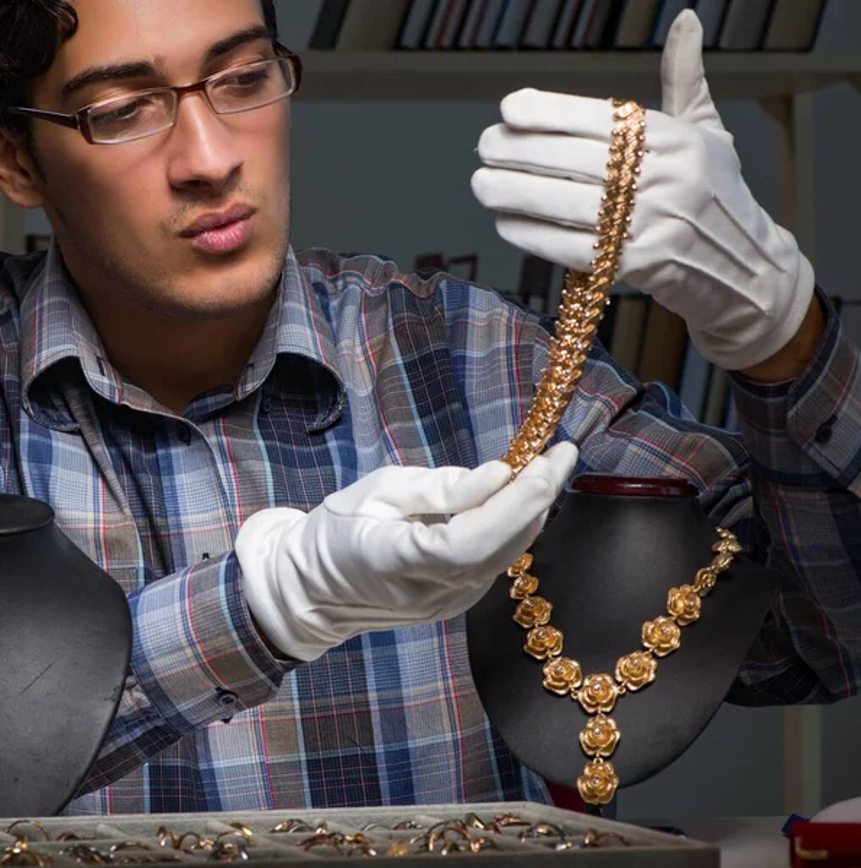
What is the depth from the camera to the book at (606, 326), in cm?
249.6
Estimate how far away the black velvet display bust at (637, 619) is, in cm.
133.1
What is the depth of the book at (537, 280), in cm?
255.5
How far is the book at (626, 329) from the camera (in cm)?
249.8
